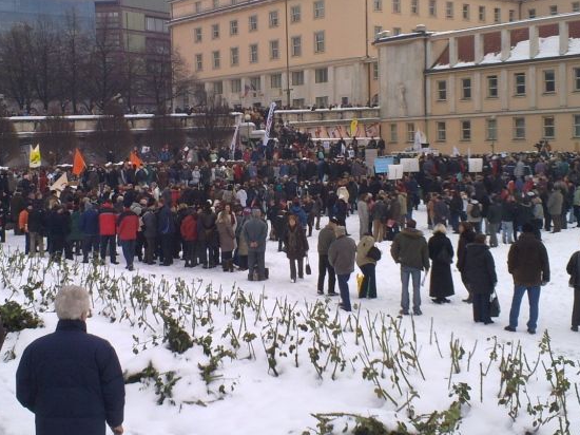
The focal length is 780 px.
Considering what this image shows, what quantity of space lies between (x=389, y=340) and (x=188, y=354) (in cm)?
260

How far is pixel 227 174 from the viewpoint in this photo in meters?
35.3

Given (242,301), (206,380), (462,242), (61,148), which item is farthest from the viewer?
(61,148)

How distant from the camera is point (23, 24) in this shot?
74.6 metres

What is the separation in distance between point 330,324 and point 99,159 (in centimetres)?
4011

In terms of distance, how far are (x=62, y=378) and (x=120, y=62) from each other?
2731 inches

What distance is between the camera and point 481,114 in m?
58.4

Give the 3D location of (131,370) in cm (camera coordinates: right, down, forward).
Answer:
(-186, 179, 910)

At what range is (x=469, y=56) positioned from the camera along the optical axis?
59.6 meters

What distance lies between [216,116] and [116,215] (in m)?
33.2

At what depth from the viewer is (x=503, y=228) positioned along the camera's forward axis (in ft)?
85.1

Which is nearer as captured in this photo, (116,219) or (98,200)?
(116,219)

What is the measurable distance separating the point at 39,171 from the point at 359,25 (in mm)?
48520

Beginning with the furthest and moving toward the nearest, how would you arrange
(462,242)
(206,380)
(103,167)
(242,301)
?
1. (103,167)
2. (462,242)
3. (242,301)
4. (206,380)

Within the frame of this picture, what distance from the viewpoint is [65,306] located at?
5313mm

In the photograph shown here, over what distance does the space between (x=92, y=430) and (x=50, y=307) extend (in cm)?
728

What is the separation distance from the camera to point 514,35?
58.1 metres

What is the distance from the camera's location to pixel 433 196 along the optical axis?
80.5 feet

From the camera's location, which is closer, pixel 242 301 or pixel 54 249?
pixel 242 301

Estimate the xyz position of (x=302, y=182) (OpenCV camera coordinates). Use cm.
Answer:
(50, -148, 3254)

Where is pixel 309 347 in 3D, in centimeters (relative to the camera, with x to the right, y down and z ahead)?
(23, 156, 934)

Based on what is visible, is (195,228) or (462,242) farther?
(195,228)

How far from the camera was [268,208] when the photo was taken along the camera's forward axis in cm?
2616
